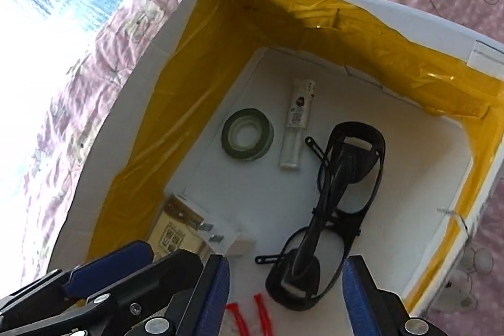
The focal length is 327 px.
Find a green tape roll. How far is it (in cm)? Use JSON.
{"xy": [247, 134], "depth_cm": 29.1}
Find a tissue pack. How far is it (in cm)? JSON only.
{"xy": [175, 231], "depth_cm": 27.6}
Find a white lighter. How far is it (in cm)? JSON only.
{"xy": [299, 130], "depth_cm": 27.8}
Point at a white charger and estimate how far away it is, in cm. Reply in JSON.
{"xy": [228, 242], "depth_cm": 24.1}
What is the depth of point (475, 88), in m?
0.173
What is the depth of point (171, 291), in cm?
13.0
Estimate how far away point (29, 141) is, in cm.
46.6
